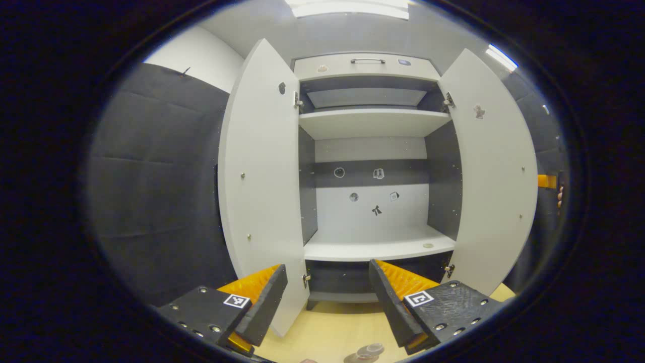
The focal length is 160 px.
How far is the point at (374,222) from the white cabinet at pixel (373,242) (cm)? Answer: 16.0
For this image, determine the depth of the white cabinet at pixel (373,242). (in cm) Answer: 51.4
Tell me how far into the scene the point at (374,222) sits, measured from the camera. (in cm) Answer: 66.1
Can you tell me whether the point at (359,254) or the point at (392,213) is closer to the camera? Answer: point at (359,254)
